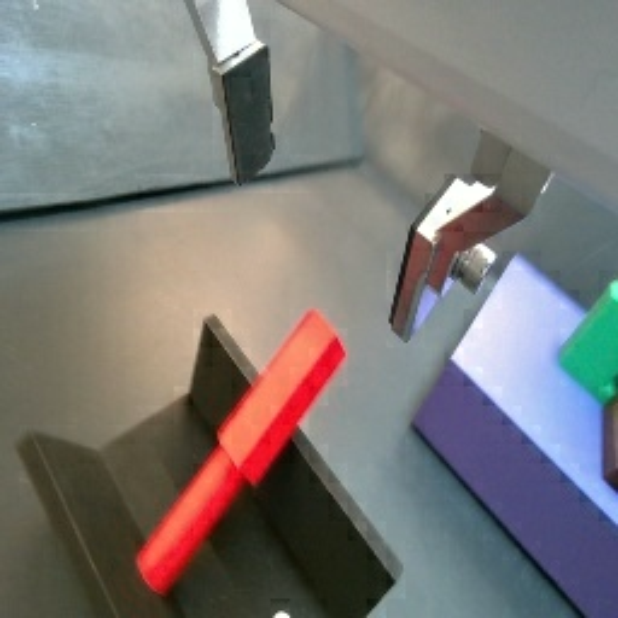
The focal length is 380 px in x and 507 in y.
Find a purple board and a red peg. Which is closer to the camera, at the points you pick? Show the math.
Purple board: at (503, 414), depth ≈ 22.7 cm
Red peg: at (269, 416), depth ≈ 14.5 cm
Compare the depths: 14.5 < 22.7
Answer: red peg
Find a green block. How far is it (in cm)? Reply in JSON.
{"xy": [590, 356], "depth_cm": 27.7}
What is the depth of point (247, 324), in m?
0.27
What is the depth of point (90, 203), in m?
0.28
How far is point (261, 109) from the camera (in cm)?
15.4
